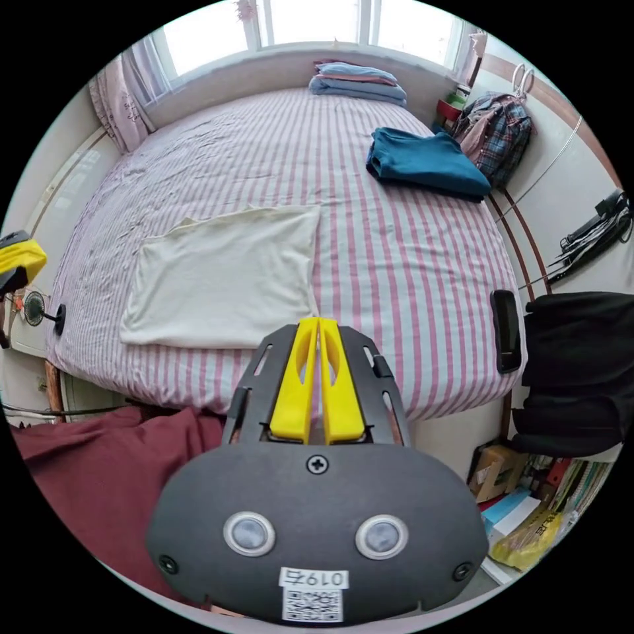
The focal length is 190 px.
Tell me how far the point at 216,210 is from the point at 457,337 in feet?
1.973

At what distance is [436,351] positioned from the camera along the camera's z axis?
281mm

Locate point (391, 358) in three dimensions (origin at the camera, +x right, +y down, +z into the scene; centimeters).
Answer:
(11.6, 5.8, 28.1)

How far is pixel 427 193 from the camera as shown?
1.173 ft

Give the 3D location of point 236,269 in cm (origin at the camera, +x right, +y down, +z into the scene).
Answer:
(-15.9, -10.0, 32.6)

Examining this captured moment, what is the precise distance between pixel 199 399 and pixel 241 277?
0.240 m

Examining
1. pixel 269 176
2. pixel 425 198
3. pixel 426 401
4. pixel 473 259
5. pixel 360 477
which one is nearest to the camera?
pixel 360 477

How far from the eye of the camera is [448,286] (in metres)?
0.306

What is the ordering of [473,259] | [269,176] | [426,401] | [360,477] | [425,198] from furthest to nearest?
[269,176], [425,198], [473,259], [426,401], [360,477]

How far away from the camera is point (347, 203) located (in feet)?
1.178

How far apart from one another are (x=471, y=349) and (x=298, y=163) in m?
0.615

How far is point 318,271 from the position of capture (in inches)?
12.88

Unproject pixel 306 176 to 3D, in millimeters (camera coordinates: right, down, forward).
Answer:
(-33, -366, 383)

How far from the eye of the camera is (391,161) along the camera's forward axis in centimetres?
31.6

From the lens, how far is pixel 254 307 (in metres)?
0.308

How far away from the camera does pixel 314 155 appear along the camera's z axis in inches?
16.10

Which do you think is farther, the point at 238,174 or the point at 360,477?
the point at 238,174

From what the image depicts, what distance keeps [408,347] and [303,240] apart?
262 mm

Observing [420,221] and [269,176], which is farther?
[269,176]

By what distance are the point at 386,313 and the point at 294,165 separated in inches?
18.30

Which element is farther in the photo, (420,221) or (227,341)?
(420,221)

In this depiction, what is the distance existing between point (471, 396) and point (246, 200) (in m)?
0.672

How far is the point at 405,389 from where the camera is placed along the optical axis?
0.890 ft
